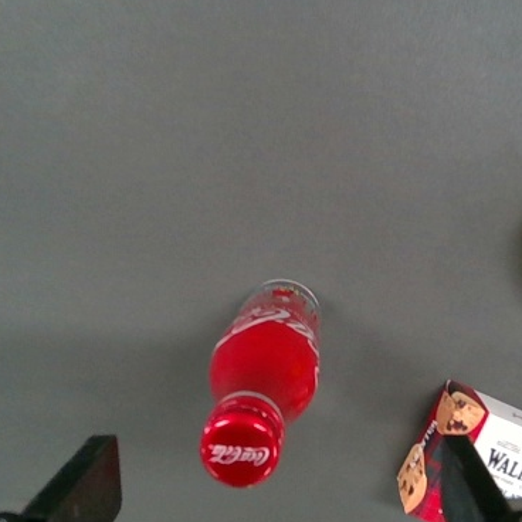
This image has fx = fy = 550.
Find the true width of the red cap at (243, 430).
27 millimetres
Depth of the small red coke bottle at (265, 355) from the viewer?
237 millimetres
